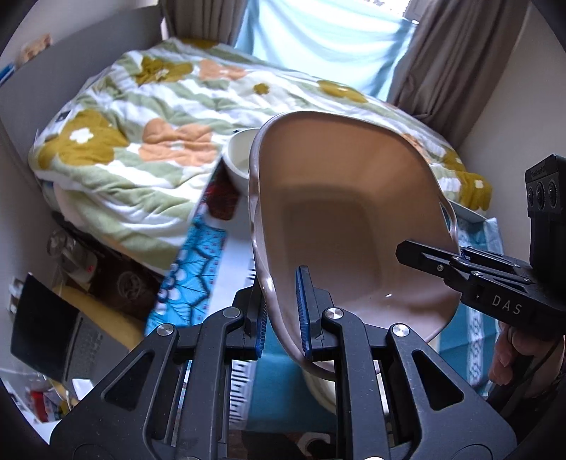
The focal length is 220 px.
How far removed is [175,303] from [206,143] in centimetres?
49.6

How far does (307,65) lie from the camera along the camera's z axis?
3.340 feet

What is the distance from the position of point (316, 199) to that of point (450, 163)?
109.2cm

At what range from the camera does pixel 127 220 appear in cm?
36.8

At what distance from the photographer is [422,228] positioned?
0.13 metres

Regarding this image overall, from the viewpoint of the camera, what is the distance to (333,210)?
0.15 m

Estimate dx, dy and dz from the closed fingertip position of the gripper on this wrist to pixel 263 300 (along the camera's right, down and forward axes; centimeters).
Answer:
(-0.8, -0.1, -4.8)

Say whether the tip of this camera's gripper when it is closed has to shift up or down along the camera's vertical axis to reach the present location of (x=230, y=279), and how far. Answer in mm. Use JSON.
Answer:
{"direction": "down", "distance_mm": 34}

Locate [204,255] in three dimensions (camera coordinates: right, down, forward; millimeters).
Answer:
(-89, 44, 233)

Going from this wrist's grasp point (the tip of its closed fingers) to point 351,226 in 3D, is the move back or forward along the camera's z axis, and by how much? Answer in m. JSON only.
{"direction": "forward", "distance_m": 0.023}

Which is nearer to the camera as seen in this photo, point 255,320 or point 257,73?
point 255,320

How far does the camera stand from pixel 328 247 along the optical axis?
14.6cm

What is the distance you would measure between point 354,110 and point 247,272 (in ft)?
2.83

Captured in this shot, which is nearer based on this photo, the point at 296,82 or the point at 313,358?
the point at 313,358

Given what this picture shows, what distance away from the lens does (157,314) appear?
180 millimetres

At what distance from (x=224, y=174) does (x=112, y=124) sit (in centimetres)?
48.9

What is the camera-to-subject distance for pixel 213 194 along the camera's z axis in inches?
10.10

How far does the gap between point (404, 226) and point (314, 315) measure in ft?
0.35

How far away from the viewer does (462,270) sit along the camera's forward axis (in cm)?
8.7

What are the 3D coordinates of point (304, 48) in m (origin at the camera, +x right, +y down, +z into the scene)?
(0.117, -0.943, 0.947)

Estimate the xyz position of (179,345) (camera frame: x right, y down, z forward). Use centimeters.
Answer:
(-3.5, 4.4, 5.9)

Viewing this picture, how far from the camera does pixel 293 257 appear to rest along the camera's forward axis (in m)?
0.14

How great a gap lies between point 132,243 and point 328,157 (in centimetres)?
41.9

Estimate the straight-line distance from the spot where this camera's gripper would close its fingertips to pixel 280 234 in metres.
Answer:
0.03

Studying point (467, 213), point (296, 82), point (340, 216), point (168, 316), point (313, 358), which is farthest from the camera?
point (296, 82)

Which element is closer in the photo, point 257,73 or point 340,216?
point 340,216

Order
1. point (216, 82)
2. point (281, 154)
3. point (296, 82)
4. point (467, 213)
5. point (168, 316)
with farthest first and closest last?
point (296, 82) > point (216, 82) > point (467, 213) > point (168, 316) > point (281, 154)
